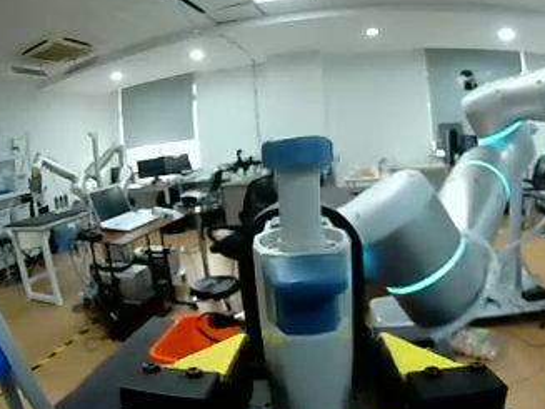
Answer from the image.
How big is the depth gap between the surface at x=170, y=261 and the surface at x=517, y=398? Approximately 1.90 m.
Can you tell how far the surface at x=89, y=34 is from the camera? The depth is 3.20 m.
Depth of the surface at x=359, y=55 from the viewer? The depth is 4.85 m.
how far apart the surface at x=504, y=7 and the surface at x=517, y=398 roughly 3.75 m
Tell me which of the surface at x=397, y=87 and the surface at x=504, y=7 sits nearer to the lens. The surface at x=504, y=7 sits closer.
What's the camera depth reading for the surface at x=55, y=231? The depth is 4.47 m.
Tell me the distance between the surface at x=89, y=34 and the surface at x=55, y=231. Approximately 2.80 m.
